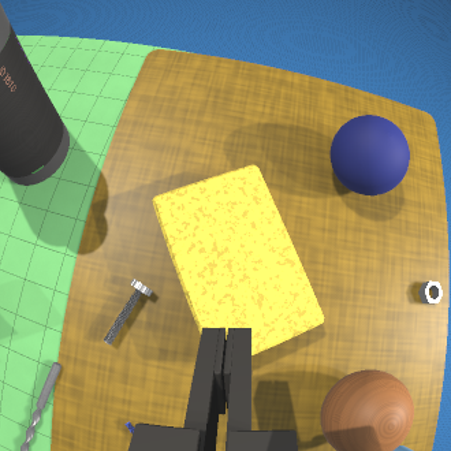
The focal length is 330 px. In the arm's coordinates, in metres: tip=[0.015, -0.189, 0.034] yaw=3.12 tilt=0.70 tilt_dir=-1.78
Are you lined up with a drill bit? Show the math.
Drill bit: at (41, 405)
Where the gripper would land if it went straight down: (220, 341)
Error right in the image ≈ -0.116 m
Error up in the image ≈ -0.054 m
Image right, in the arm's axes = (cos(yaw), sin(yaw)) = (cos(3.12), sin(3.12)) = (-1.000, 0.022)
Image up, in the arm's axes = (-sin(yaw), cos(yaw)) = (-0.022, -1.000)
Move = error right × image right + error up × image up = -0.116 × (-1.000, 0.022) + (-0.054) × (-0.022, -1.000) = (0.117, 0.051) m
Goal = tip + move = (0.015, -0.189) + (0.117, 0.051) = (0.132, -0.138) m
Length of the move = √(0.117² + 0.051²) = 0.128 m
Lined up (within 0.02 m)? 0.128 ≥ 0.02, so no
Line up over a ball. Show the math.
Ball: at (366, 414)
Where the gripper would land if it went straight down: (220, 341)
Error right in the image ≈ 0.073 m
Error up in the image ≈ -0.041 m
Image right, in the arm's axes = (cos(yaw), sin(yaw)) = (cos(3.12), sin(3.12)) = (-1.000, 0.022)
Image up, in the arm's axes = (-sin(yaw), cos(yaw)) = (-0.022, -1.000)
Move = error right × image right + error up × image up = 0.073 × (-1.000, 0.022) + (-0.041) × (-0.022, -1.000) = (-0.072, 0.043) m
Goal = tip + move = (0.015, -0.189) + (-0.072, 0.043) = (-0.057, -0.146) m
Length of the move = √((-0.072)² + 0.043²) = 0.084 m
Lined up before moving (within 0.02 m)? 0.084 ≥ 0.02, so no
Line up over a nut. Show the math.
Nut: at (435, 293)
Where the gripper would land if it went straight down: (220, 341)
Error right in the image ≈ 0.162 m
Error up in the image ≈ 0.024 m
Image right, in the arm's axes = (cos(yaw), sin(yaw)) = (cos(3.12), sin(3.12)) = (-1.000, 0.022)
Image up, in the arm's axes = (-sin(yaw), cos(yaw)) = (-0.022, -1.000)
Move = error right × image right + error up × image up = 0.162 × (-1.000, 0.022) + 0.024 × (-0.022, -1.000) = (-0.163, -0.020) m
Goal = tip + move = (0.015, -0.189) + (-0.163, -0.020) = (-0.148, -0.209) m
Length of the move = √((-0.163)² + (-0.020)²) = 0.164 m
Lined up before moving (within 0.02 m)? 0.164 ≥ 0.02, so no
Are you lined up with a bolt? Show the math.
Bolt: at (127, 310)
Where the gripper would land if it went straight down: (220, 341)
Error right in the image ≈ -0.055 m
Error up in the image ≈ 0.015 m
Image right, in the arm's axes = (cos(yaw), sin(yaw)) = (cos(3.12), sin(3.12)) = (-1.000, 0.022)
Image up, in the arm's axes = (-sin(yaw), cos(yaw)) = (-0.022, -1.000)
Move = error right × image right + error up × image up = -0.055 × (-1.000, 0.022) + 0.015 × (-0.022, -1.000) = (0.055, -0.016) m
Goal = tip + move = (0.015, -0.189) + (0.055, -0.016) = (0.070, -0.205) m
Length of the move = √(0.055² + (-0.016)²) = 0.057 m
Lined up (within 0.02 m)? 0.057 ≥ 0.02, so no
